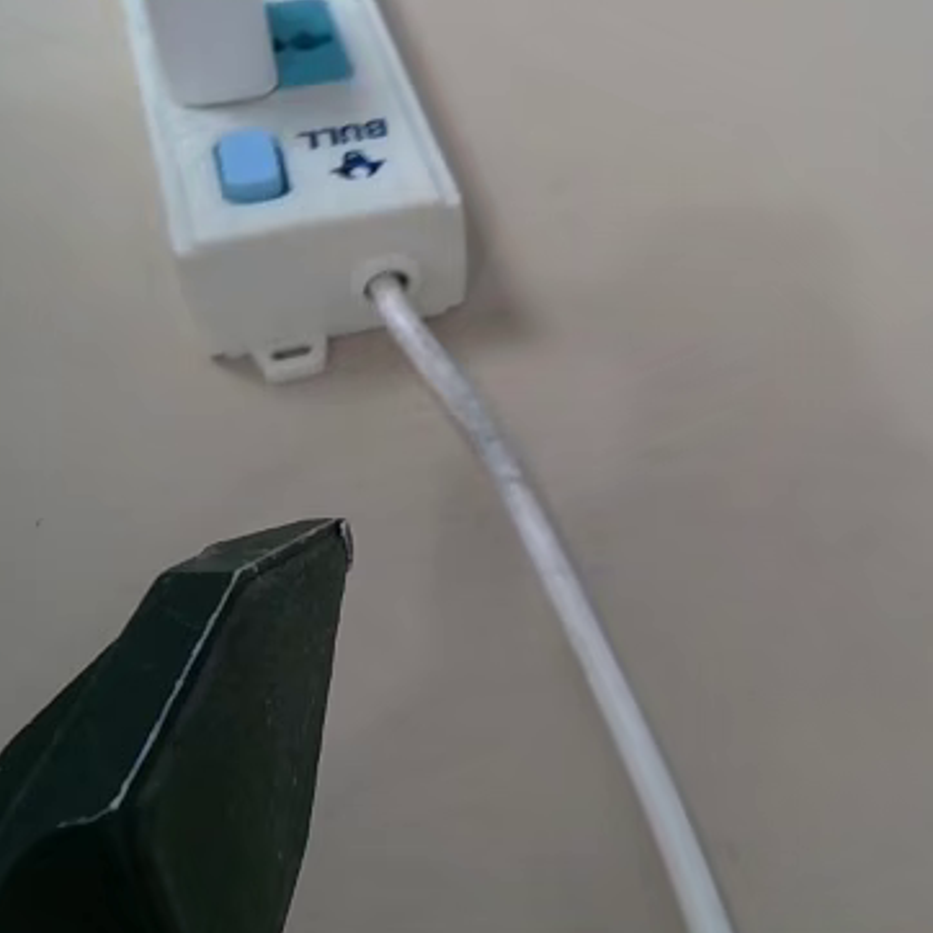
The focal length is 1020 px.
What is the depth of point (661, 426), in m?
0.220
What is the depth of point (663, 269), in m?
0.251
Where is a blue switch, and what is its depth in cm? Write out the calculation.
Position in the image: (248, 166)
Edges: (215, 166), (284, 166)
Apparent span = 284 - 215 = 69 px
True span: about 1.3 cm
Depth = focal length * true span / apparent span = 1020 * 1.3 / 69 = 19.2 cm
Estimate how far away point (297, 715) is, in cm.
8.7
